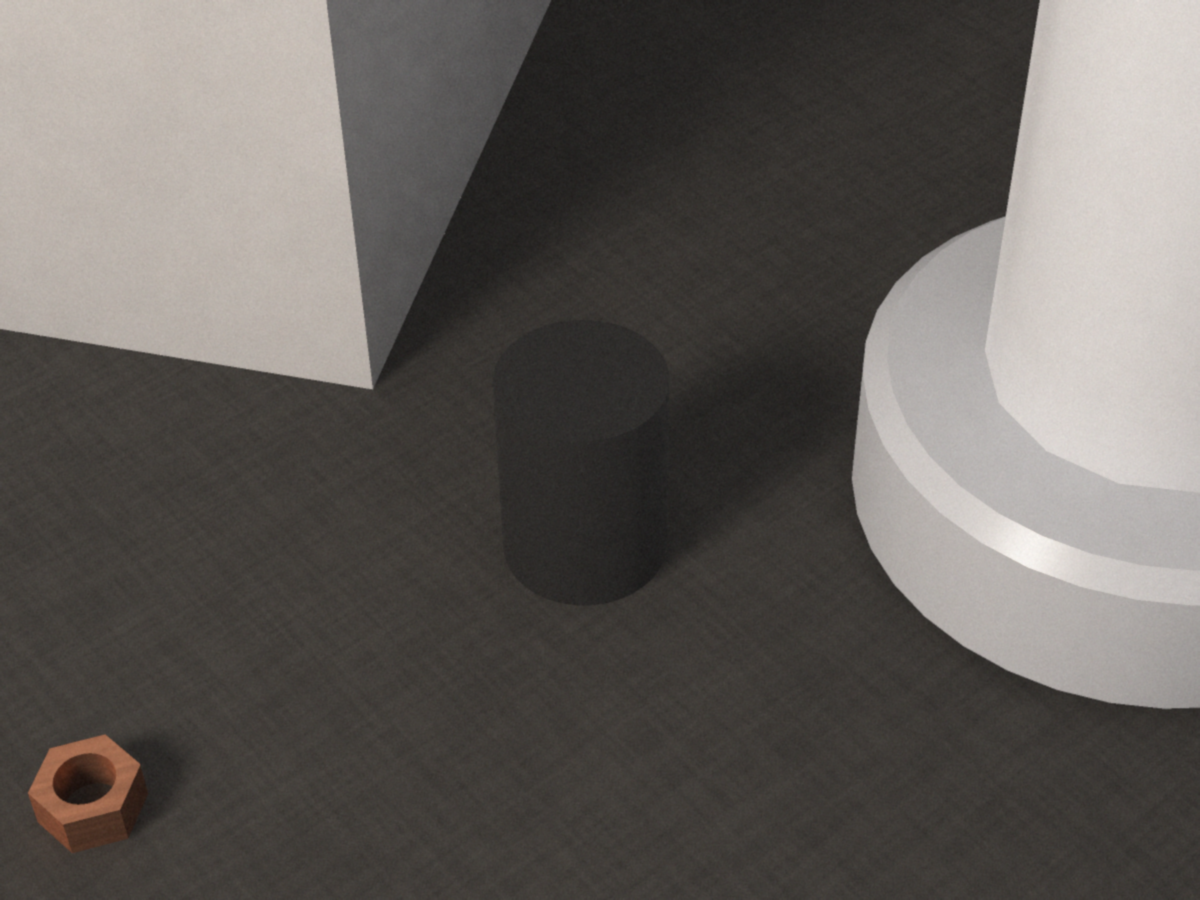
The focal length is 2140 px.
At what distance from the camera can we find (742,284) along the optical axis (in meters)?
0.451

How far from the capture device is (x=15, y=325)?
17.42 inches

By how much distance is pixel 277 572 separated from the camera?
39.6 cm

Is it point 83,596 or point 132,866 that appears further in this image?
point 83,596

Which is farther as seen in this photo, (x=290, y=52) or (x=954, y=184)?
(x=954, y=184)

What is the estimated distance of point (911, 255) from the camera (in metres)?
0.458

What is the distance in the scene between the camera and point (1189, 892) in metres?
0.345

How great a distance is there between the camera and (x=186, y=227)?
1.348 feet

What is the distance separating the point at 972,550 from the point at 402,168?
141mm

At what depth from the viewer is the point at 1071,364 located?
351 millimetres

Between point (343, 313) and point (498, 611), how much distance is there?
70 mm

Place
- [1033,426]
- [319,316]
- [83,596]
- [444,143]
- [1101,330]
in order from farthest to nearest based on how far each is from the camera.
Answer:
[444,143], [319,316], [83,596], [1033,426], [1101,330]

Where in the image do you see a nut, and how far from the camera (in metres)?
(79, 773), 0.360 metres

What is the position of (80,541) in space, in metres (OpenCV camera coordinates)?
(-0.098, 0.017, 0.402)

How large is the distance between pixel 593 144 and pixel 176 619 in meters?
0.159

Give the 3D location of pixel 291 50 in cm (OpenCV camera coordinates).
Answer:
(-5.4, -7.0, 37.5)

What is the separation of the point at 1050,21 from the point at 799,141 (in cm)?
16.1

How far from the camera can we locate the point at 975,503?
35.9 centimetres
